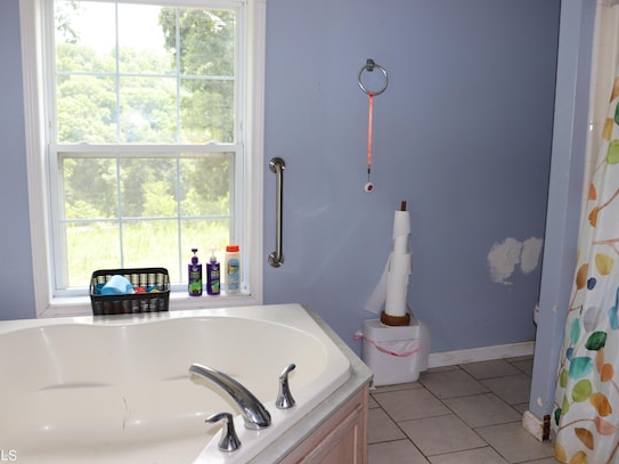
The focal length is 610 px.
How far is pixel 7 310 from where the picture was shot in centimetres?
264

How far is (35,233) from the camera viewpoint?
260cm

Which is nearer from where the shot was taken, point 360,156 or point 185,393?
point 185,393

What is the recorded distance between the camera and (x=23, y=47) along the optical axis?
2.46 meters

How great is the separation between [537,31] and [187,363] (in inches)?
96.0

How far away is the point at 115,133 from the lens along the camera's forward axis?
273cm

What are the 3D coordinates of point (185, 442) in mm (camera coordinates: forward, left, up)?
(2380, 481, -817)

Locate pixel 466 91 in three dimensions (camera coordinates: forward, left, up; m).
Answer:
(3.12, -0.81, 0.72)

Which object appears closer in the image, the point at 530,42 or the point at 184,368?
the point at 184,368

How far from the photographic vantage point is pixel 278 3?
107 inches

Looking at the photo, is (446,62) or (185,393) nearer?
(185,393)

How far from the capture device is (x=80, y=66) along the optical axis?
2661mm

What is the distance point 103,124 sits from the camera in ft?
8.91

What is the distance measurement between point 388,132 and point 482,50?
26.3 inches

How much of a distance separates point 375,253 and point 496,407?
0.94 metres

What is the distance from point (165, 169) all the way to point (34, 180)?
55 cm

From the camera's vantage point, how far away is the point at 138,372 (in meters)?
2.51

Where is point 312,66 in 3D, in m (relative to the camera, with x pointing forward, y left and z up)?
(2.82, -0.02, 0.76)

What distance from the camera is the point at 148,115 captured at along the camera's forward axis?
9.04 feet

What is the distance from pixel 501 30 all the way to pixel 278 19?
120cm

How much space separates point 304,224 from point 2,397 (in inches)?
57.1
